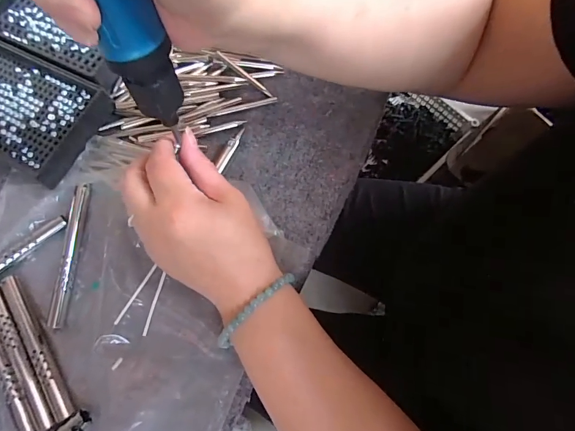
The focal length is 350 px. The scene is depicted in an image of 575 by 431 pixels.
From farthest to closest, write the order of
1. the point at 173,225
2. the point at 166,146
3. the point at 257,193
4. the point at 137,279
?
1. the point at 257,193
2. the point at 137,279
3. the point at 166,146
4. the point at 173,225

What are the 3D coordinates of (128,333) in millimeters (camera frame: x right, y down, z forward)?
(-110, 82, 238)

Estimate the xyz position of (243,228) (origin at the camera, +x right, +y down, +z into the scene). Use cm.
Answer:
(-2.7, 0.8, 21.5)

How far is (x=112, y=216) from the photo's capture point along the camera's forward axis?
0.863ft

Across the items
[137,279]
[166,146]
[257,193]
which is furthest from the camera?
[257,193]

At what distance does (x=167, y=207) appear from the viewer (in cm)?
19.3

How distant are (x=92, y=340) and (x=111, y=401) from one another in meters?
0.043

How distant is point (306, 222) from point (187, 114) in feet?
0.445

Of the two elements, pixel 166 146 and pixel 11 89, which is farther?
pixel 11 89

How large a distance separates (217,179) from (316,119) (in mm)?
122

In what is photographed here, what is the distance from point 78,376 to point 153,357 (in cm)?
5.3

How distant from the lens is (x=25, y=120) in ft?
0.902

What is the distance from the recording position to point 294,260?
268 mm

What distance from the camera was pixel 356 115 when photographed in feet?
1.013

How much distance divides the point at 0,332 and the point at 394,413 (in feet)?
0.905

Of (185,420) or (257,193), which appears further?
(257,193)

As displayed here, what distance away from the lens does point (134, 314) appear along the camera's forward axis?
24.1 cm

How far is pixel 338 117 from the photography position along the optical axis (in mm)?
309

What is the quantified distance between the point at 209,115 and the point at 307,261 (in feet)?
0.485

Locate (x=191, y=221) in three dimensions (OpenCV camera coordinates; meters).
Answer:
(-0.054, 0.003, 0.193)

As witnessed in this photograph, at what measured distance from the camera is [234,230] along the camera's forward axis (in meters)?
0.209

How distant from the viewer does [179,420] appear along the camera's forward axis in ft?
0.748

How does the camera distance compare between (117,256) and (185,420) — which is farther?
(117,256)
